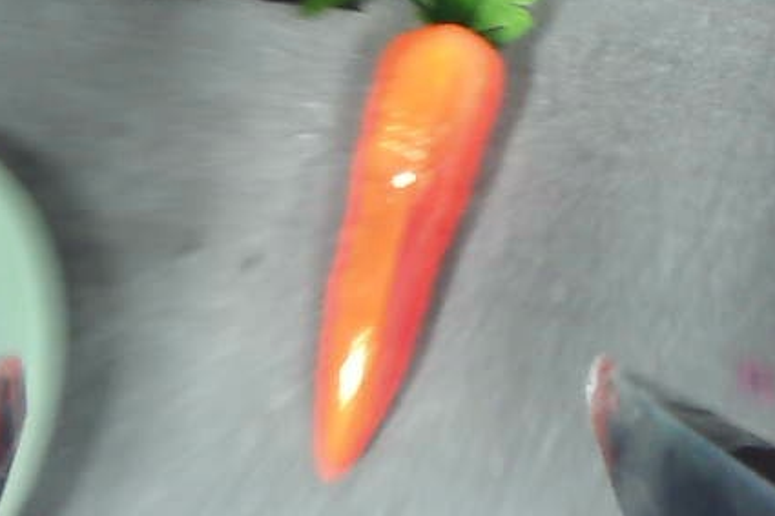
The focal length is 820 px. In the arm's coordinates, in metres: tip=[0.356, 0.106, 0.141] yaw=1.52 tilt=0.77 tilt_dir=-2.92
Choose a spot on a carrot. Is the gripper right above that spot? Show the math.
Carrot: at (409, 206)
Going straight down, the gripper lands at: (413, 454)
Error right in the image ≈ 0.006 m
Error up in the image ≈ 0.067 m
Image right, in the arm's axes = (cos(yaw), sin(yaw)) = (cos(1.52), sin(1.52)) = (0.051, 0.999)
Image up, in the arm's axes = (-sin(yaw), cos(yaw)) = (-0.999, 0.051)
Move = error right * image right + error up * image up = 0.006 * (0.051, 0.999) + 0.067 * (-0.999, 0.051) = (-0.067, 0.009) m
New position = tip + move = (0.356, 0.106) + (-0.067, 0.009) = (0.289, 0.115) m
Distance to move = sqrt((-0.067)^2 + 0.009^2) = 0.068 m
Lined up (within 0.02 m)? 0.068 >= 0.02, so no
